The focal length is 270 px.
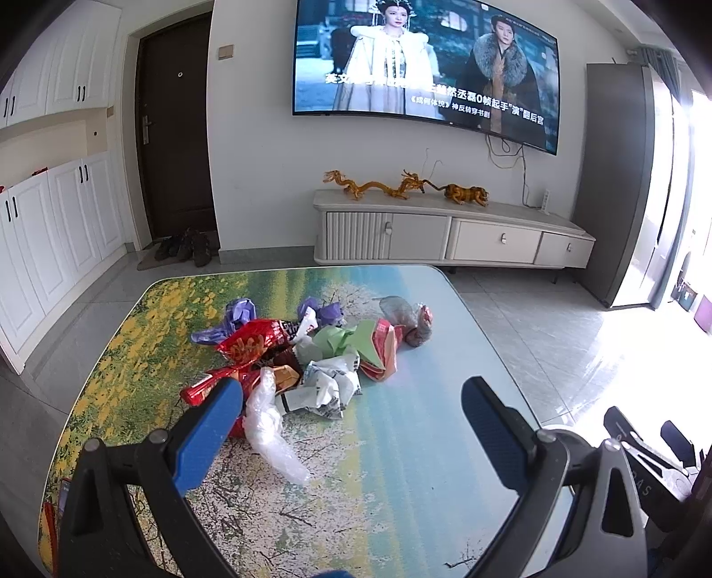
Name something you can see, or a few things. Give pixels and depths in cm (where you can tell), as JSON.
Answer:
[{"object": "wall-mounted television", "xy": [422, 67]}, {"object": "green paper", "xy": [347, 338], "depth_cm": 28.5}, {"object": "low white cabinet", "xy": [445, 231], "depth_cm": 121.9}, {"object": "table", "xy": [400, 467], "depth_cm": 20.5}, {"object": "dark door", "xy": [175, 125], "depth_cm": 141.8}, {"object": "pink-red packet", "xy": [382, 347]}]

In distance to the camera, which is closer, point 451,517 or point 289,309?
point 451,517

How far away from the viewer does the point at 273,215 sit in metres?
1.386

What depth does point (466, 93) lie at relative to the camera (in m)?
0.998

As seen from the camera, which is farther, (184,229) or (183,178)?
(184,229)

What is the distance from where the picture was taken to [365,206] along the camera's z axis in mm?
1121

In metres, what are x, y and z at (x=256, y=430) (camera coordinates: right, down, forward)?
(-0.081, 0.111, 0.203)

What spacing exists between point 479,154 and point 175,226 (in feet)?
7.432

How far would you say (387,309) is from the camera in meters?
0.342

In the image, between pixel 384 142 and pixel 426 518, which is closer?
pixel 426 518

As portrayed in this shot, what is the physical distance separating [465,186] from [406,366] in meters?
1.398

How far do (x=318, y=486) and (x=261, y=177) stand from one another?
4.612 ft

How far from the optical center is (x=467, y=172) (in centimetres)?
131.5

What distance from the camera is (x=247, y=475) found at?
0.189 metres

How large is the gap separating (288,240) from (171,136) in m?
1.362

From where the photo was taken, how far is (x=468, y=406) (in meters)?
0.096

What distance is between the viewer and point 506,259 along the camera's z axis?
52.32 inches

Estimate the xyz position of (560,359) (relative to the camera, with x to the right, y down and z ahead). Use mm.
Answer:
(904, 259, 912)
